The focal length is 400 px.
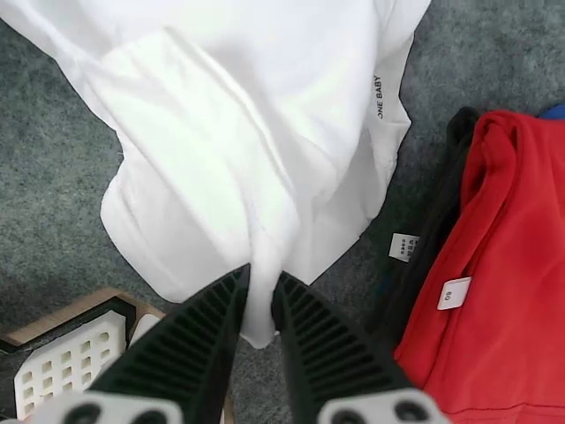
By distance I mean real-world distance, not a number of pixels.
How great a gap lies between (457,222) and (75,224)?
0.187 meters

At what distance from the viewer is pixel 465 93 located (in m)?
0.231

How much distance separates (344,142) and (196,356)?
10.4 centimetres

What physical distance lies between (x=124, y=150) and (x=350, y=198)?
0.389 ft

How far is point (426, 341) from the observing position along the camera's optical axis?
0.623 ft

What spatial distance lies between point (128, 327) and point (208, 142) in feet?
0.406

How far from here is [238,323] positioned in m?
0.118

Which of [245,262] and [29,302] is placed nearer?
[245,262]

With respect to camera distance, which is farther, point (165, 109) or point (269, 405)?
point (269, 405)

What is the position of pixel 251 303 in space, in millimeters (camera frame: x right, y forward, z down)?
(-9, 131, 31)

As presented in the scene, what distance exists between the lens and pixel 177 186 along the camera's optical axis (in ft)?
0.516

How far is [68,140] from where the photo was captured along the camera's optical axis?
0.201 meters

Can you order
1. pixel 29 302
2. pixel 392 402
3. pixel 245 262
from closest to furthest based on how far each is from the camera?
pixel 392 402, pixel 245 262, pixel 29 302

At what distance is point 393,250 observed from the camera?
0.220m

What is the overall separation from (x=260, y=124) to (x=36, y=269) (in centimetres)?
14.8

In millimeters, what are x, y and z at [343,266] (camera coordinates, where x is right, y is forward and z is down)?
(39, 238, 35)

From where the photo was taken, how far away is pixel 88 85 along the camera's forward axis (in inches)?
6.70

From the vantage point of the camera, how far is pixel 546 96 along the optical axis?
239 millimetres

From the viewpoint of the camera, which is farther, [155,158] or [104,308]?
[104,308]

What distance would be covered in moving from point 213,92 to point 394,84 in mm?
109

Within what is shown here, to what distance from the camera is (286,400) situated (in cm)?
24.6

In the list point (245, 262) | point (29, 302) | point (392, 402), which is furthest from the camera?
point (29, 302)

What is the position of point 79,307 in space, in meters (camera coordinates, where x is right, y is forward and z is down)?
(-0.107, 0.216, 0.054)
